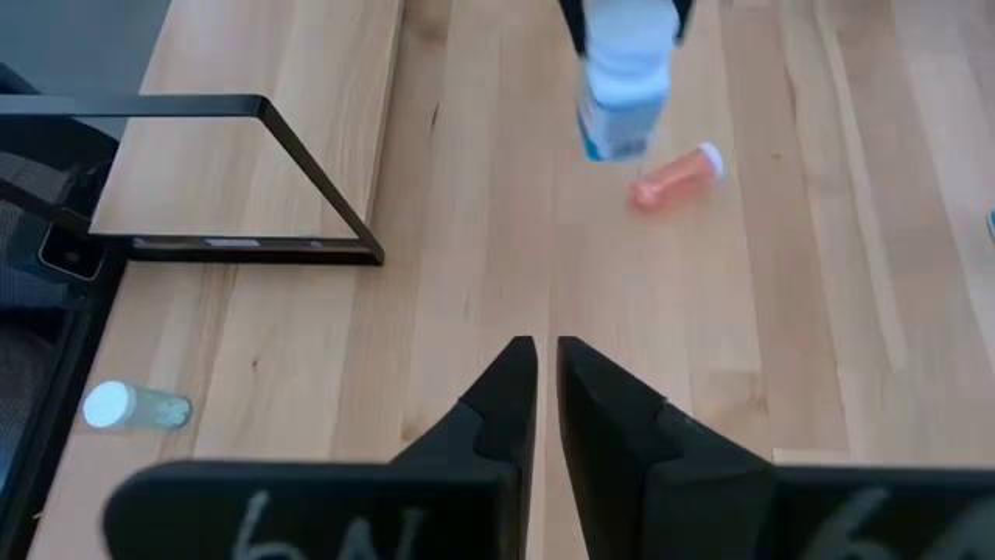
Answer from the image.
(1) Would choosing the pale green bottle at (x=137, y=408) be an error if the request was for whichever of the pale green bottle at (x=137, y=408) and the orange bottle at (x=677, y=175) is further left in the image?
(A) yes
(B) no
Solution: (B) no
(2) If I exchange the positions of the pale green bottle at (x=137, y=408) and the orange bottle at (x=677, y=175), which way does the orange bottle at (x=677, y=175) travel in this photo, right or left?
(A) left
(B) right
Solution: (A) left
